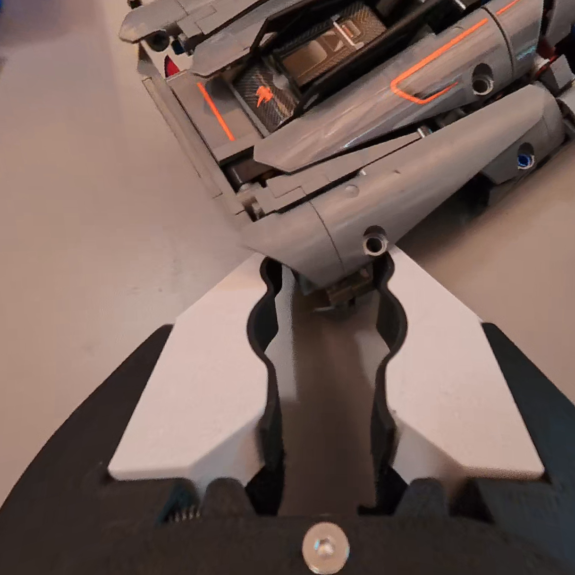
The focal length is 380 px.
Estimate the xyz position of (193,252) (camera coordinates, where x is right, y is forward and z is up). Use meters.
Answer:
(-0.042, 0.180, 0.016)

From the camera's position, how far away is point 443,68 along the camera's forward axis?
4.31 inches

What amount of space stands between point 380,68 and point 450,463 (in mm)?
108

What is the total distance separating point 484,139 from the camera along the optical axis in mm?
110

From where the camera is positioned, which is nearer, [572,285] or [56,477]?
[56,477]

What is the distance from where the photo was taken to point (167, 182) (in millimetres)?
191

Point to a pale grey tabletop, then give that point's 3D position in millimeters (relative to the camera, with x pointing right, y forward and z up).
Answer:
(81, 204), at (-96, 193, 40)

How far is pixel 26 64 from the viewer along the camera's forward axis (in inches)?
8.60

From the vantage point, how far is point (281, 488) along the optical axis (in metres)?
0.149

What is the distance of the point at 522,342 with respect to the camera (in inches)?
5.91

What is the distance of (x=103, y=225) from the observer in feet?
0.620

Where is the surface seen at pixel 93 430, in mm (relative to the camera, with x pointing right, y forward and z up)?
(-34, 73, -26)

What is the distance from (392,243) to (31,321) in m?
0.161

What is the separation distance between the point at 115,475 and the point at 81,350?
0.124m

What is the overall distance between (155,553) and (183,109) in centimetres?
11.5

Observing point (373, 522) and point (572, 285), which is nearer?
point (373, 522)

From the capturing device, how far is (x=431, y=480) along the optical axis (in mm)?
58
